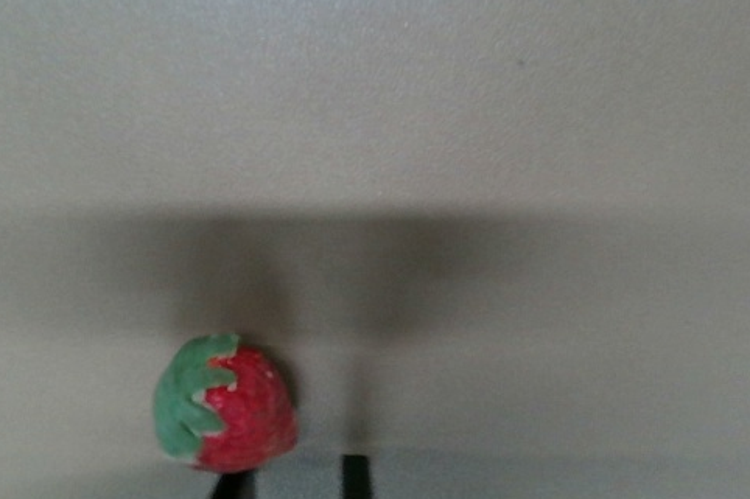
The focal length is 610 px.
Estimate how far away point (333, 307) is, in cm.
14.4
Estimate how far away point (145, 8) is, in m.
0.12
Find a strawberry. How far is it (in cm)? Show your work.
Pixel: (224, 417)
Opposite edges: (208, 336), (235, 471)
Span in pixels = √((235 − 208)² + (471 − 336)²) = 138 px
Real span ≈ 3.2 cm
Depth = focal length × real span / span in pixels = 610 × 3.2 / 138 = 14.1 cm
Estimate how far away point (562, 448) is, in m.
0.16
